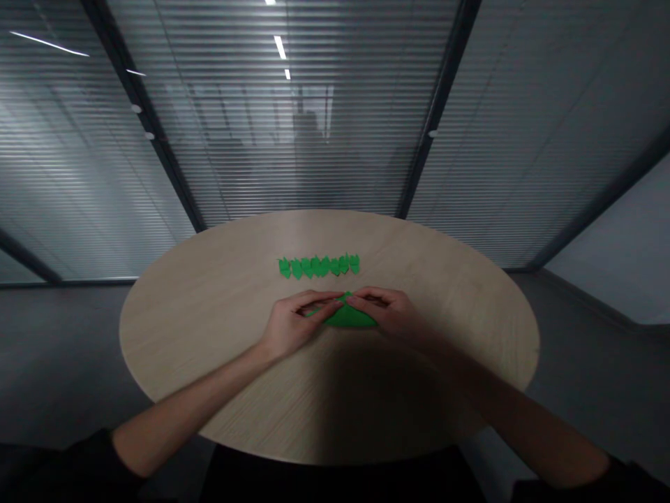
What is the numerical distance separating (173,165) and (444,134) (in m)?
1.191

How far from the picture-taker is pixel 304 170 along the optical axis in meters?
1.947

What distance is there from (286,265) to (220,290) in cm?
15.6

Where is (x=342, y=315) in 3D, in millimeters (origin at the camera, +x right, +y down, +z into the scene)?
(10, 123, 317)

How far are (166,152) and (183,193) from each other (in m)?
0.227

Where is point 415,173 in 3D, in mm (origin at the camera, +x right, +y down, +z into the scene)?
(374, -489, 1071)

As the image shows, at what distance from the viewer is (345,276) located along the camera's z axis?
50.8cm

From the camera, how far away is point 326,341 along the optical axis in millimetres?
343

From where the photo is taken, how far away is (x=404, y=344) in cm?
34.6

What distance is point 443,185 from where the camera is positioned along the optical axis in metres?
1.157

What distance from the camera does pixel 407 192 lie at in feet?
3.703

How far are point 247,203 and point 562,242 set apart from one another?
2208 millimetres

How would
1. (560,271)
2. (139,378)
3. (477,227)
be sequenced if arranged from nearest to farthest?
(139,378) → (477,227) → (560,271)

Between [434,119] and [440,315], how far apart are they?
3.255 ft

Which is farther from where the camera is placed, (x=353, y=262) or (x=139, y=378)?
(x=353, y=262)

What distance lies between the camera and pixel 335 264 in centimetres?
52.7

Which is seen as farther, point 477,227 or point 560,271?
point 560,271

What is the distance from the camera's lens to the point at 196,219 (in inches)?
42.78

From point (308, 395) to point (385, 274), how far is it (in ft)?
1.108

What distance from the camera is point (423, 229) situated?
77.1cm

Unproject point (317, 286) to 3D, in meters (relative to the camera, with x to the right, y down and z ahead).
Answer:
(-0.040, 0.101, 0.475)

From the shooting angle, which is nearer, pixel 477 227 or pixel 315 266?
pixel 315 266

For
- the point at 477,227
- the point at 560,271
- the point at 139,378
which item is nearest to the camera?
the point at 139,378
